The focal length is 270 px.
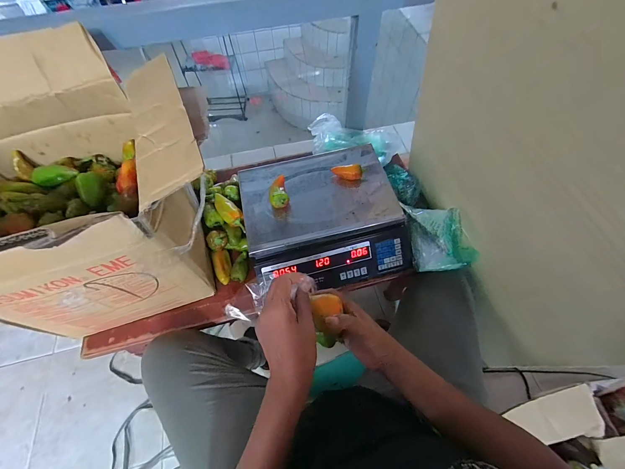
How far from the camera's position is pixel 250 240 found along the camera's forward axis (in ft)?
1.824

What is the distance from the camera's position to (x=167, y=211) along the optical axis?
430 mm

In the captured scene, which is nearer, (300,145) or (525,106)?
(525,106)

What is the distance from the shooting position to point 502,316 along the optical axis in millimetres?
519

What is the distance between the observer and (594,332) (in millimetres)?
327

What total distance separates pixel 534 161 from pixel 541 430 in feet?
1.899

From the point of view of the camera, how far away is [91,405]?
2.889ft

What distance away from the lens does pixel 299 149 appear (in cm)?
123.6

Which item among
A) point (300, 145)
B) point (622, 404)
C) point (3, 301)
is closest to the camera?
point (3, 301)

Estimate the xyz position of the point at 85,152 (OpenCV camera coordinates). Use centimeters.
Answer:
(-48.5, -17.5, 57.4)

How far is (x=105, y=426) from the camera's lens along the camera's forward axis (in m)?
0.865

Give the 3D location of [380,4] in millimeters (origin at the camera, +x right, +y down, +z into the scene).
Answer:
(138, -468, 546)

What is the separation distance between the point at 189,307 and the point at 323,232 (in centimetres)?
35.2

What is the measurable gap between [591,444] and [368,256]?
2.117 feet

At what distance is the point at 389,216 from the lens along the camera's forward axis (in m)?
0.564

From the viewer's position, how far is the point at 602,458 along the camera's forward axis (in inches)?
22.69

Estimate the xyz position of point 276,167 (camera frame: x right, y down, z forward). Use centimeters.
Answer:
(-8.8, -16.3, 64.9)

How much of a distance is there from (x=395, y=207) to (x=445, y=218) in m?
0.104

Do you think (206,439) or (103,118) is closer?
(206,439)

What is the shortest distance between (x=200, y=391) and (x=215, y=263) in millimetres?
262

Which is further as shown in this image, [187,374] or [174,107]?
[187,374]

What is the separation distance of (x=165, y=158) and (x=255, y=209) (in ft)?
0.783

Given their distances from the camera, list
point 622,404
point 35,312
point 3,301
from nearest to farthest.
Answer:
point 3,301, point 35,312, point 622,404
